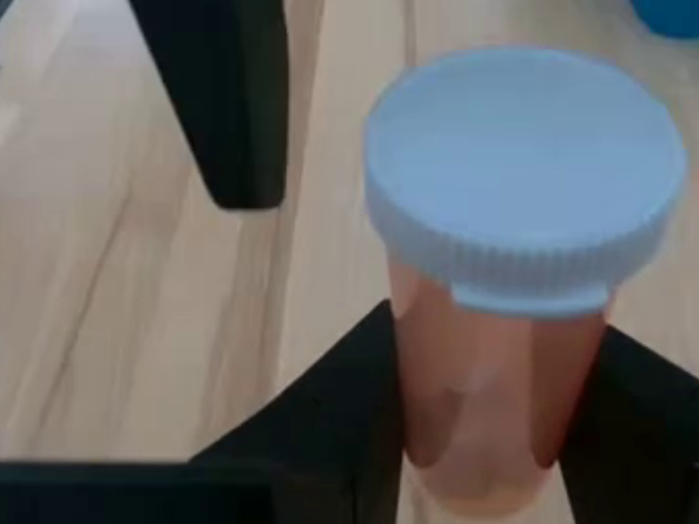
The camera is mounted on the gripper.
What's the round white cap at pixel x=528, y=153's width? [mm] Leave out the unit.
=> 25
I want to know how far the round white cap at pixel x=528, y=153 is from the camera. [mm] Leave out the unit.
=> 54
